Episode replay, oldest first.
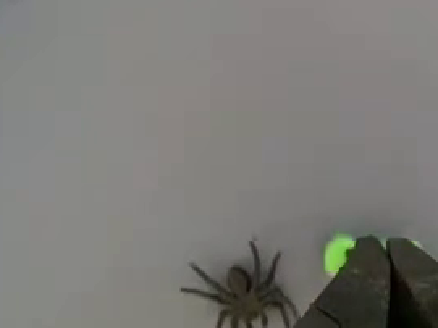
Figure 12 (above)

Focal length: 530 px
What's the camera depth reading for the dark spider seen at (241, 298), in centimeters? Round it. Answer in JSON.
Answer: {"estimate_cm": 15}
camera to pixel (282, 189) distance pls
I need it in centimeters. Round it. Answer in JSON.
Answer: {"estimate_cm": 15}
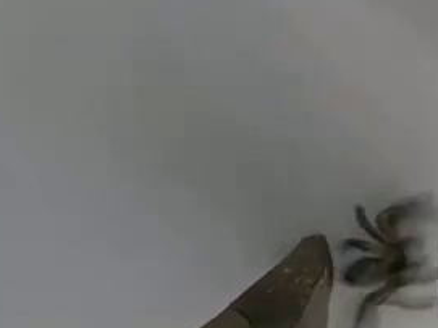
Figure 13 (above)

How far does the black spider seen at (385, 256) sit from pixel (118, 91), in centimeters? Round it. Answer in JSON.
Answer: {"estimate_cm": 6}
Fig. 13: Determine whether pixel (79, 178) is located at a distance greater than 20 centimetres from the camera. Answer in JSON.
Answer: {"estimate": false}
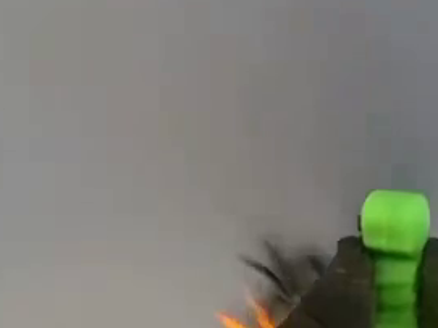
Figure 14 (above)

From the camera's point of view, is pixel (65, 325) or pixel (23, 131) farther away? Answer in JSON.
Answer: {"estimate": "pixel (65, 325)"}
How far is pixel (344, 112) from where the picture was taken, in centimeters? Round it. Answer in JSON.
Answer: {"estimate_cm": 10}
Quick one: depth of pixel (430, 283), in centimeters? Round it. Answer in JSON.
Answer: {"estimate_cm": 8}
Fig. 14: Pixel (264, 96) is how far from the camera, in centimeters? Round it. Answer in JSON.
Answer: {"estimate_cm": 11}
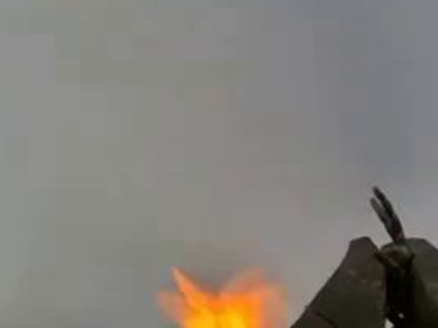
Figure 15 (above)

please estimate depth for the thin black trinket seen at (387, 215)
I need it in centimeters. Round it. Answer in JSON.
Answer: {"estimate_cm": 12}
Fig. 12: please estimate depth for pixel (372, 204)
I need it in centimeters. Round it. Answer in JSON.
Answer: {"estimate_cm": 14}
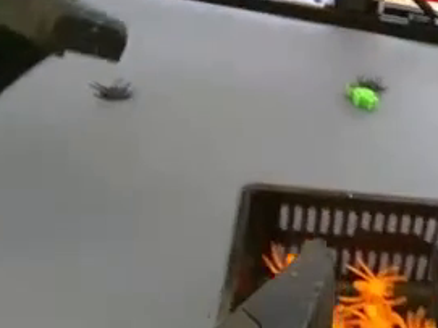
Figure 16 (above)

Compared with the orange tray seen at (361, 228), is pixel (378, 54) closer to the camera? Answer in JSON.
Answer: {"estimate": false}
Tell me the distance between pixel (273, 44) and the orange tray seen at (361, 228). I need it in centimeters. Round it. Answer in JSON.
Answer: {"estimate_cm": 33}
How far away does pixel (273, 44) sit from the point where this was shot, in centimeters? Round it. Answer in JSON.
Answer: {"estimate_cm": 55}
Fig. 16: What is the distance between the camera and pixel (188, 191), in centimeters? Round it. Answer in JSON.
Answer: {"estimate_cm": 35}
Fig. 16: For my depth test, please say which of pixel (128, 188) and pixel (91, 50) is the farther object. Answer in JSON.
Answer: {"estimate": "pixel (128, 188)"}
